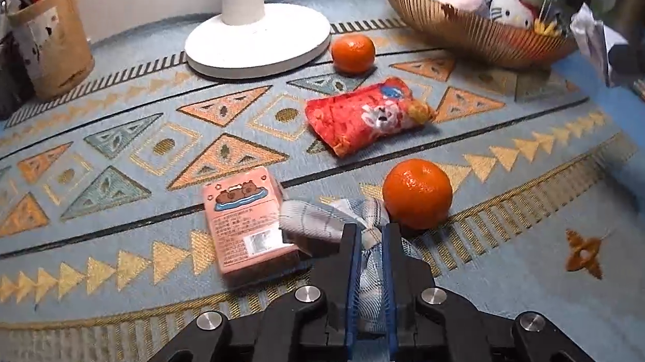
**Question:** If a robot wrongly reported which side of the tangerine located at (417, 192) the white desk lamp is on, what did it report, right or left?
**Answer:** right

**Question:** If I want a cropped picture showing the tangerine located at (417, 192) without the white desk lamp, should I cut from the left or right side?
**Answer:** left

